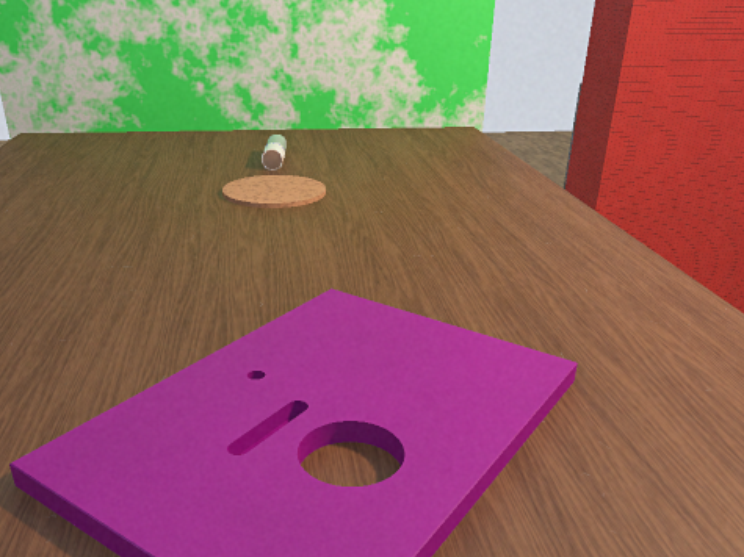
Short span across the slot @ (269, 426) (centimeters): 0.9
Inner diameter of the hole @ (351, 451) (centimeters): 4.2
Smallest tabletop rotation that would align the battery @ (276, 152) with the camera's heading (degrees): 4
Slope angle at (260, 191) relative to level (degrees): 0
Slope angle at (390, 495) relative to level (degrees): 0
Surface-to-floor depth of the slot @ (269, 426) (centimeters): 0.8
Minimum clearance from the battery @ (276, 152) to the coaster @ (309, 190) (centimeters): 3.2
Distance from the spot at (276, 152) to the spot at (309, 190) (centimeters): 9.1
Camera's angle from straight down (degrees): 67
